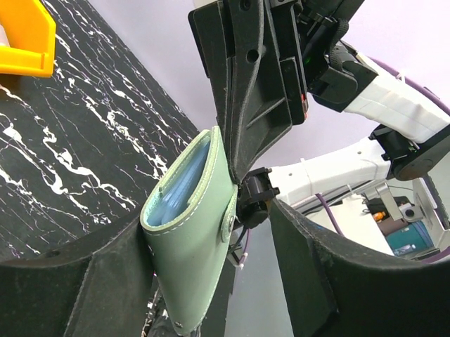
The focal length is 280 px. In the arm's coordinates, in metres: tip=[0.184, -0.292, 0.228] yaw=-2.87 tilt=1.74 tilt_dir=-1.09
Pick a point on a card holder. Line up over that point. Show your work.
Card holder: pixel (188, 213)
Going straight down, the gripper lands at: (18, 325)
Error right in the picture ≈ -0.025 m (measured parallel to the ground, though from here the point appears right of the landing spot)
Error up in the picture ≈ -0.031 m (measured parallel to the ground, though from here the point appears above the landing spot)
Picture right, in the arm's axes = (cos(yaw), sin(yaw)) = (cos(-2.87), sin(-2.87)) = (-0.963, -0.268)
Picture up, in the arm's axes = (-sin(yaw), cos(yaw)) = (0.268, -0.963)
Move = error right * picture right + error up * picture up = -0.025 * (-0.963, -0.268) + (-0.031) * (0.268, -0.963) = (0.016, 0.037) m
Goal = tip + move = (0.184, -0.292) + (0.016, 0.037) = (0.200, -0.255) m
Distance to move = sqrt(0.016^2 + 0.037^2) = 0.040 m
Lined up already (within 0.02 m)? 0.040 >= 0.02, so no
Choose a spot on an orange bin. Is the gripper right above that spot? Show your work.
Orange bin: pixel (29, 24)
Going straight down, the gripper lands at: (18, 325)
Error right in the picture ≈ -0.194 m (measured parallel to the ground, though from here the point appears right of the landing spot)
Error up in the picture ≈ 0.272 m
Picture right, in the arm's axes = (cos(yaw), sin(yaw)) = (cos(-2.87), sin(-2.87)) = (-0.963, -0.268)
Picture up, in the arm's axes = (-sin(yaw), cos(yaw)) = (0.268, -0.963)
Move = error right * picture right + error up * picture up = -0.194 * (-0.963, -0.268) + 0.272 * (0.268, -0.963) = (0.260, -0.210) m
Goal = tip + move = (0.184, -0.292) + (0.260, -0.210) = (0.444, -0.502) m
Distance to move = sqrt(0.260^2 + (-0.210)^2) = 0.334 m
Lined up (within 0.02 m)? 0.334 >= 0.02, so no
